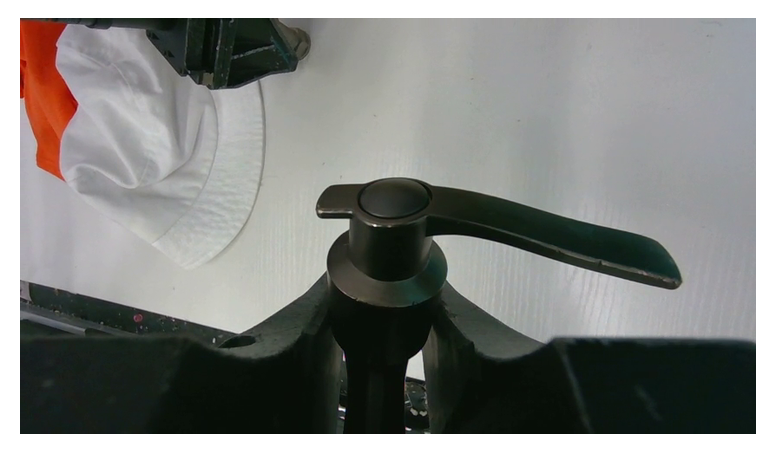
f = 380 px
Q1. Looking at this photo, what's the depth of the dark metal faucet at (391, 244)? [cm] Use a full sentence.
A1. The dark metal faucet at (391, 244) is at a depth of 7.7 centimetres.

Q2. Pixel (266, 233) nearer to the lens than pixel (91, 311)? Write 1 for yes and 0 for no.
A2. 1

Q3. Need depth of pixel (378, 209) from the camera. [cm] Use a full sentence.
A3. The distance between the camera and pixel (378, 209) comes out to 7.8 centimetres.

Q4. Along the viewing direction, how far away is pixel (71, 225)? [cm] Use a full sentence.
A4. The estimated depth of pixel (71, 225) from the camera is 47.2 centimetres.

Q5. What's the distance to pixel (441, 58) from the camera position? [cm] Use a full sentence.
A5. From the viewpoint of this photo, pixel (441, 58) is 27.9 centimetres away.

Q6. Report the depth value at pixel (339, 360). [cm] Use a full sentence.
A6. The distance between the camera and pixel (339, 360) comes out to 12.6 centimetres.

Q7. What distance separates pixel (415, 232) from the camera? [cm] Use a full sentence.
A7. The distance between the camera and pixel (415, 232) comes out to 7.7 centimetres.

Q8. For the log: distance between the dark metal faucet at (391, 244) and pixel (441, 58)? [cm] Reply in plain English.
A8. Straight-line distance, the dark metal faucet at (391, 244) to pixel (441, 58): 24.3 centimetres.

